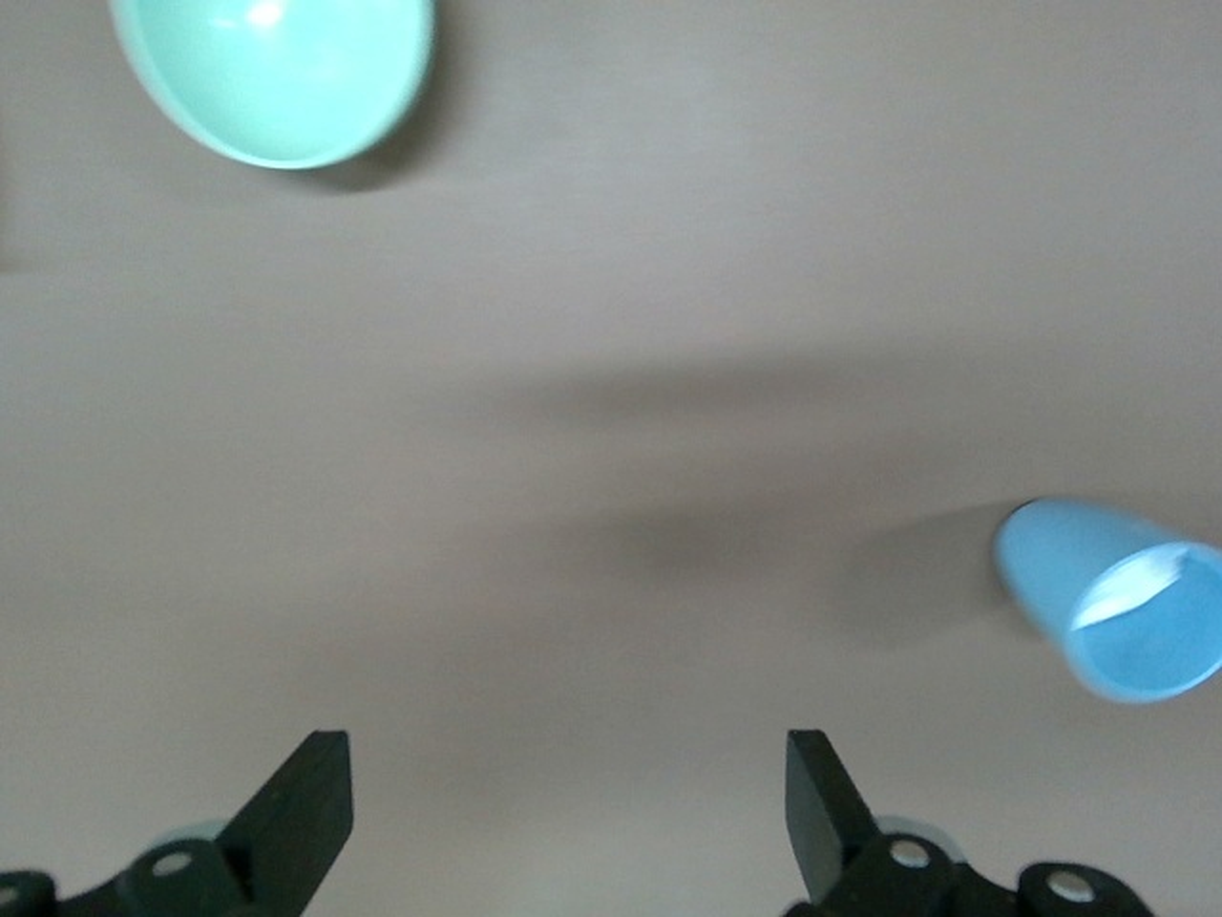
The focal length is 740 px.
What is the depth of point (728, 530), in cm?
44.0
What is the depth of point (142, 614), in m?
0.47
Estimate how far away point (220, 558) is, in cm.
45.4
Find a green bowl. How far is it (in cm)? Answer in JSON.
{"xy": [272, 79], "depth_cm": 36.6}
